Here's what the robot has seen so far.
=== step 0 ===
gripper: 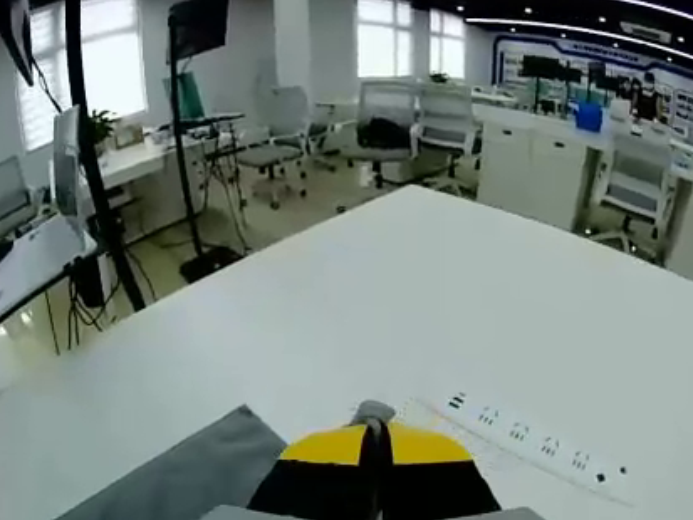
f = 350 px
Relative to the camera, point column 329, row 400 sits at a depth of 40 centimeters.
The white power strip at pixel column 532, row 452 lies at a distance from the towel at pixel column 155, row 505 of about 41 centimeters.
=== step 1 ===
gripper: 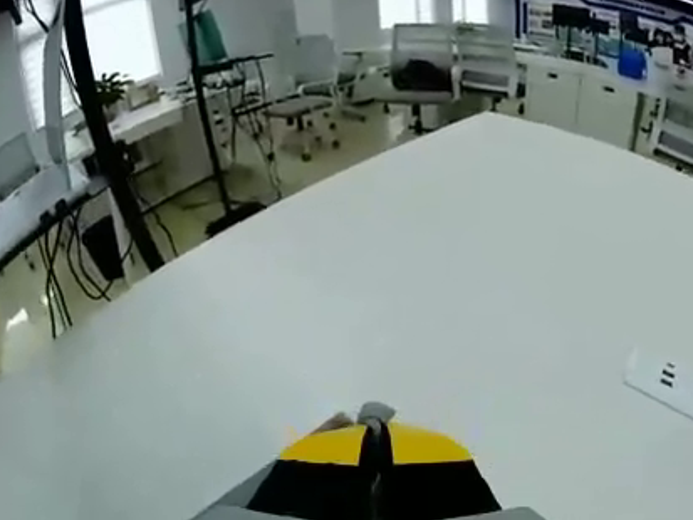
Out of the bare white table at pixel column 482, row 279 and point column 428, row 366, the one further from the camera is the bare white table at pixel column 482, row 279.
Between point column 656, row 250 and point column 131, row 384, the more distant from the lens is point column 656, row 250.
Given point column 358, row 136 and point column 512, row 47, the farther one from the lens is point column 358, row 136.
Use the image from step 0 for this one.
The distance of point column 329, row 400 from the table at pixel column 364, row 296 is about 22 centimeters.
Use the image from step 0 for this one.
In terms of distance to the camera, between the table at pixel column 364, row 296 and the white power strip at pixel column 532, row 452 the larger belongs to the table.
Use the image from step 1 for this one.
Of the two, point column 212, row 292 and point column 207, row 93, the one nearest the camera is point column 212, row 292.
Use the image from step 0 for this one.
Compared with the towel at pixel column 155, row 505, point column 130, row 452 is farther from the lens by 6 centimeters.
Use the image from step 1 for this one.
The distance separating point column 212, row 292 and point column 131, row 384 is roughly 13 centimeters.
